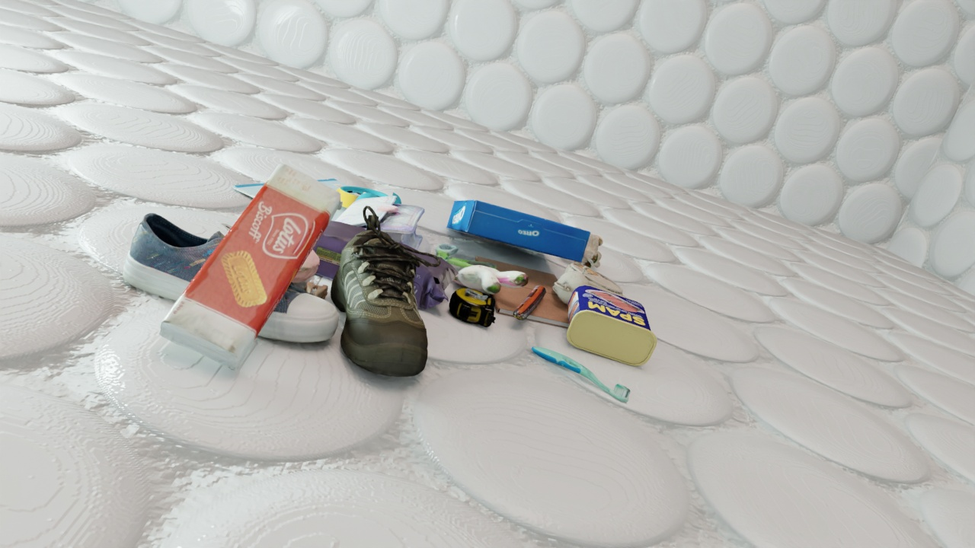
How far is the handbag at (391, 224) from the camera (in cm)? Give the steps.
Edges: (337, 213), (421, 241)
True size parallel to the image plane ≈ 13.2 cm
Size in pixels = √((421 - 337)² + (241 - 213)²) = 89 px
Focal length ≈ 700 px
Distance from the camera = focal length × true size / size in pixels = 700 × 13.2 / 89 = 103.8 cm
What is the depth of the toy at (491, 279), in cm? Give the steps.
Edges: (456, 274), (524, 285)
True size parallel to the image plane ≈ 9.7 cm
Size in pixels = √((524 - 456)² + (285 - 274)²) = 69 px
Distance from the camera = focal length × true size / size in pixels = 700 × 9.7 / 69 = 98.4 cm
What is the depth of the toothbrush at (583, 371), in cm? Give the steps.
Edges: (532, 347), (629, 397)
True size parallel to the image plane ≈ 13.2 cm
Size in pixels = √((629 - 532)² + (397 - 347)²) = 109 px
Distance from the camera = focal length × true size / size in pixels = 700 × 13.2 / 109 = 84.8 cm
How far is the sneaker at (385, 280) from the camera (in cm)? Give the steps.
Edges: (372, 208), (351, 361)
True size parallel to the image plane ≈ 16.9 cm
Size in pixels = √((372 - 351)² + (361 - 208)²) = 154 px
Distance from the camera = focal length × true size / size in pixels = 700 × 16.9 / 154 = 76.8 cm
